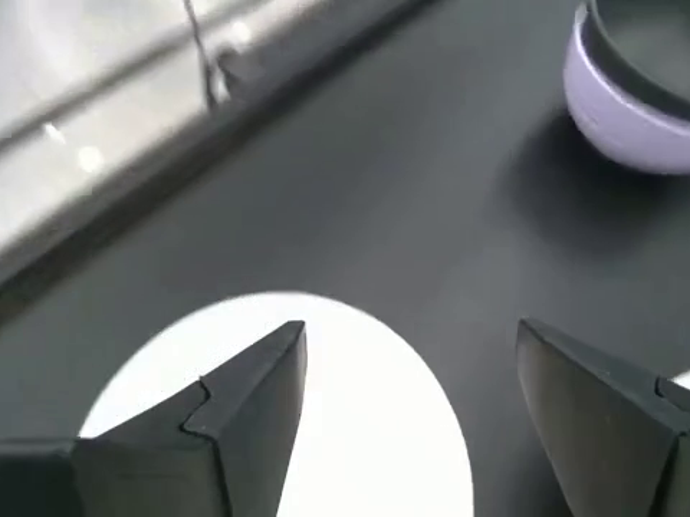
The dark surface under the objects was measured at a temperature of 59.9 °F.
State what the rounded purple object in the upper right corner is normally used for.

It looks like a bowl or cup, which is normally used for holding food or drink.

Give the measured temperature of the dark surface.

59.9 °F

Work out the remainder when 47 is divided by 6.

The remainder is 5, since 6 times 7 is 42.

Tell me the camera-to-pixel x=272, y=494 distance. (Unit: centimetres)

It's roughly 8.2 centimeters from the lens.

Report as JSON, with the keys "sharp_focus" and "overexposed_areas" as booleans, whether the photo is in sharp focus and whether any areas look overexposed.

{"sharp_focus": false, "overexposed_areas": true}

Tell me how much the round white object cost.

Can't tell from the photo.

